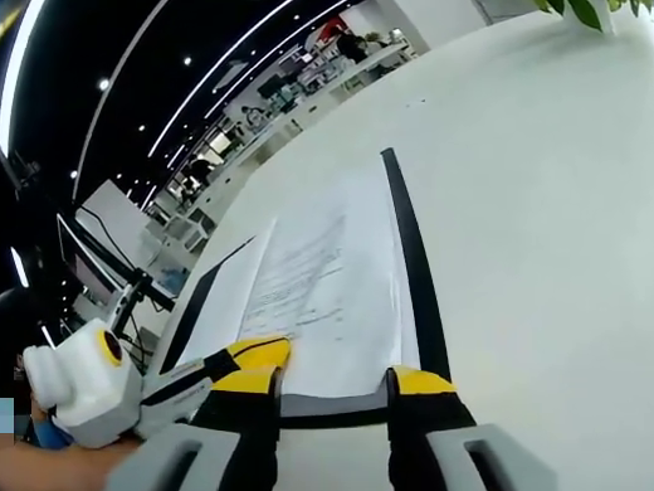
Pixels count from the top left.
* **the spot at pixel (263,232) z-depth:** 42.1 centimetres
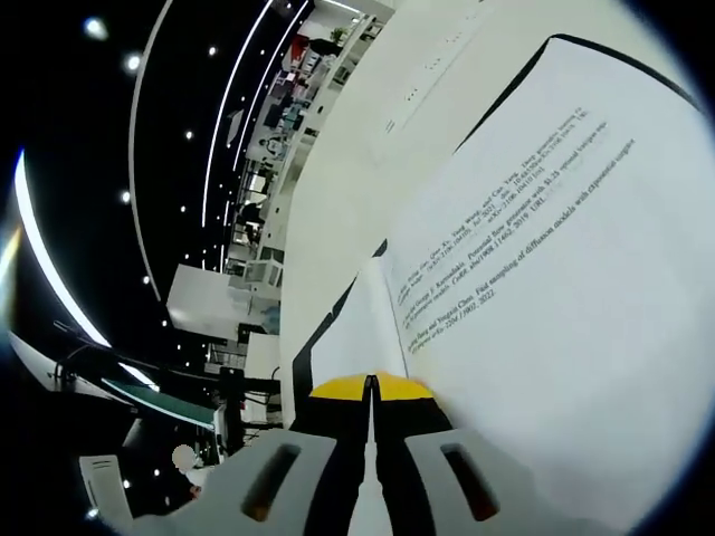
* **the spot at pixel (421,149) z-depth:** 16.6 centimetres
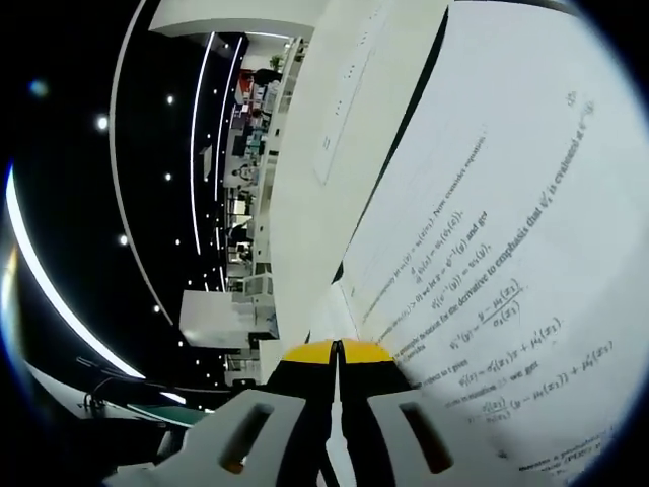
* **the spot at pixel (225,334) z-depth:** 369.6 centimetres
